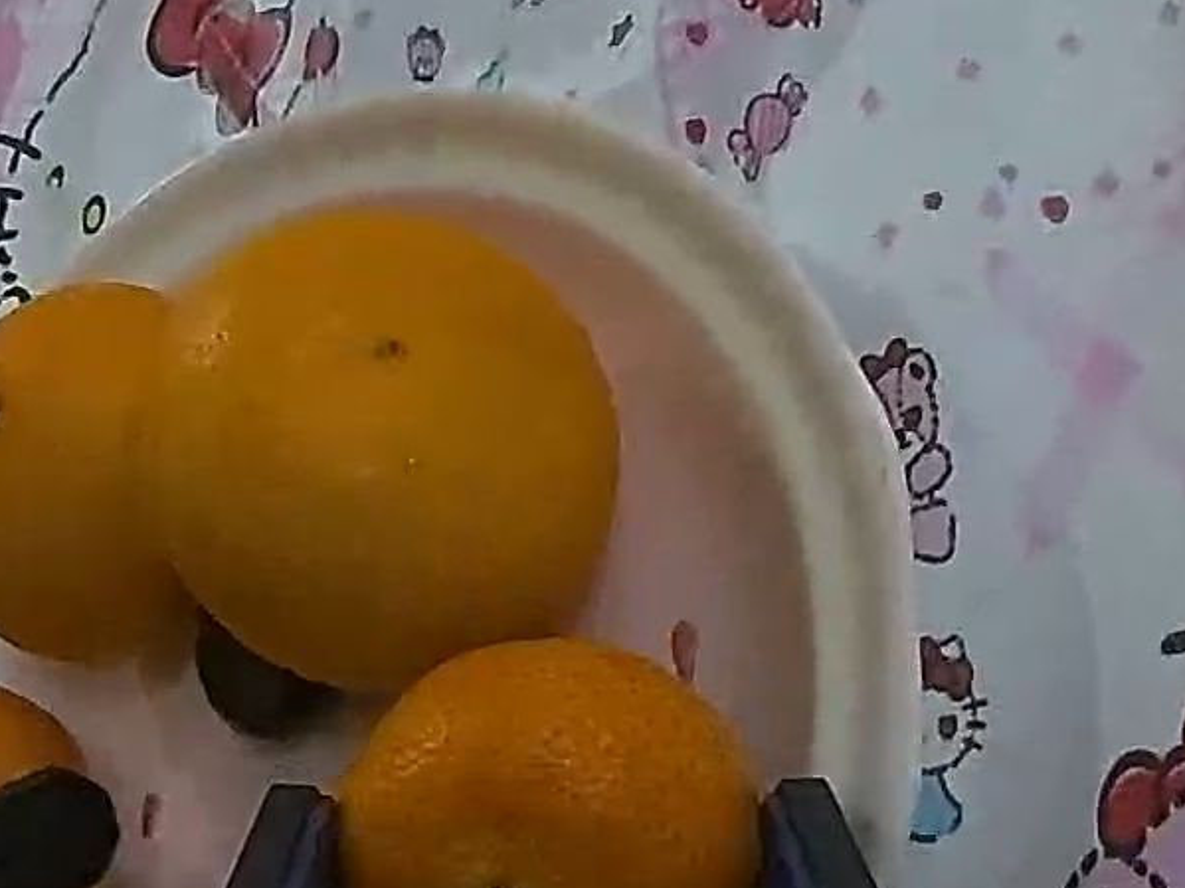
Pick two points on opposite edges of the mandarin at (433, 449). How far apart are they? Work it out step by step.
True size ≈ 6.1 cm
Edge pixels: (151, 449), (616, 449)
Size in pixels = 616 - 151 = 465 px
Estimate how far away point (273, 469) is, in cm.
14.3
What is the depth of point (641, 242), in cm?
16.2
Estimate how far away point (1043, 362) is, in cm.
13.8
